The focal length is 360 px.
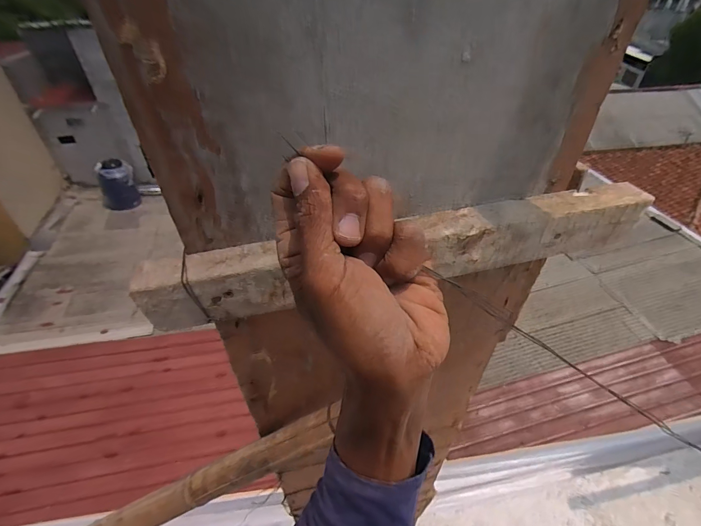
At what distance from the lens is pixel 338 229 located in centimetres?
18.6

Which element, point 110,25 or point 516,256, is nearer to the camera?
point 110,25

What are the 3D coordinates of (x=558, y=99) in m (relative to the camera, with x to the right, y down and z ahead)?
(0.185, -0.146, 0.321)

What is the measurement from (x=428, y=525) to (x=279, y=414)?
2.058m

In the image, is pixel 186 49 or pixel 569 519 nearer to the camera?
pixel 186 49

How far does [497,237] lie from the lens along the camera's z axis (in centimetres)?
35.6

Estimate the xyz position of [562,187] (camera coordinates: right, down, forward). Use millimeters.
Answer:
(228, -82, 387)

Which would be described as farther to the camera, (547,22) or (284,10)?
(547,22)

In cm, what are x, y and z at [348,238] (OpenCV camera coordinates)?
(-0.1, -1.3, 18.8)

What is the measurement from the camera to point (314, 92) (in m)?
0.269

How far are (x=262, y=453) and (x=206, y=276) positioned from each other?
1.157 feet

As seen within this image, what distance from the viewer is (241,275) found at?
31.2 cm

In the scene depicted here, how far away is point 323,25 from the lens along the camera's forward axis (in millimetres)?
243

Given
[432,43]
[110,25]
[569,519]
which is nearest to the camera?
[110,25]

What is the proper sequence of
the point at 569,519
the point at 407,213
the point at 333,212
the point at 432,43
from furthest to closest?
the point at 569,519, the point at 407,213, the point at 432,43, the point at 333,212

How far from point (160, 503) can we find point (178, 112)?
0.625 metres

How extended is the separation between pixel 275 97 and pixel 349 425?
234 mm

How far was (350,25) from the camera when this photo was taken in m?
0.247

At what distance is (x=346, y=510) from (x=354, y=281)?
178mm

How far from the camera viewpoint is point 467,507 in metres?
2.144

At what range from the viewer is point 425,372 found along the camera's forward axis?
0.643ft

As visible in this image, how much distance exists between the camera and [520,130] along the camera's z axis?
33.3 centimetres

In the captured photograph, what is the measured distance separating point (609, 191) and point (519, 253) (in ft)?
0.401
